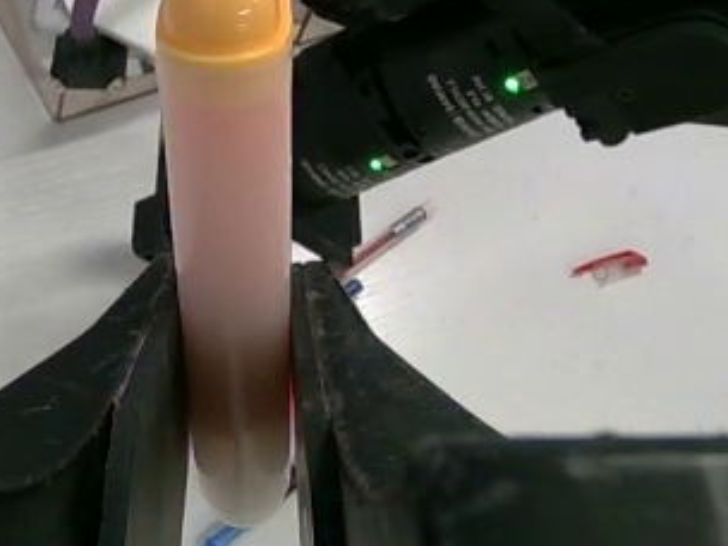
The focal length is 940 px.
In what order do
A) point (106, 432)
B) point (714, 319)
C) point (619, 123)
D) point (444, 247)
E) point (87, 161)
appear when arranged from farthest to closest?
point (714, 319) → point (444, 247) → point (87, 161) → point (619, 123) → point (106, 432)

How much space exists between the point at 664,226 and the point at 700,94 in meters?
0.353

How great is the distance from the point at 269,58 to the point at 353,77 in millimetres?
219

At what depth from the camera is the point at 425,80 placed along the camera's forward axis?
296 mm

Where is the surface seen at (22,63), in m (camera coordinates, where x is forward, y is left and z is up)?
(0.475, 0.181, 0.111)

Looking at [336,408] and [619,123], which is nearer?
[336,408]

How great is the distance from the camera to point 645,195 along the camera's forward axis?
1.968 feet

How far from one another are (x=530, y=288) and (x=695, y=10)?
0.297 meters

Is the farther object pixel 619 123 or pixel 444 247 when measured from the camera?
pixel 444 247

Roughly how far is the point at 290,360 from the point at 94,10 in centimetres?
20.6

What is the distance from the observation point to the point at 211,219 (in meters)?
0.105

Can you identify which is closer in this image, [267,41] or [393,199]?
[267,41]

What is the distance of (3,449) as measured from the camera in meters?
0.075

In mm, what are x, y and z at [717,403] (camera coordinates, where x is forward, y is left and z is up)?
(543, -193, -70)

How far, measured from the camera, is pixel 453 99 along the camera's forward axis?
296 mm

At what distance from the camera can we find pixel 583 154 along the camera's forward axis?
596 mm

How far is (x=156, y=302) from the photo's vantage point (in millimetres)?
118

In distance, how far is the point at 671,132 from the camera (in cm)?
63.7

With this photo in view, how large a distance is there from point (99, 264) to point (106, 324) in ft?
1.142

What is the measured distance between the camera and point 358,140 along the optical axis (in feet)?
1.037

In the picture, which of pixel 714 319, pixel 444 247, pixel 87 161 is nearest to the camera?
pixel 87 161

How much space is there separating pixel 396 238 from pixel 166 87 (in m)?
0.417

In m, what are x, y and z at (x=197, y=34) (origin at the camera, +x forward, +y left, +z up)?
(0.090, 0.016, 0.024)
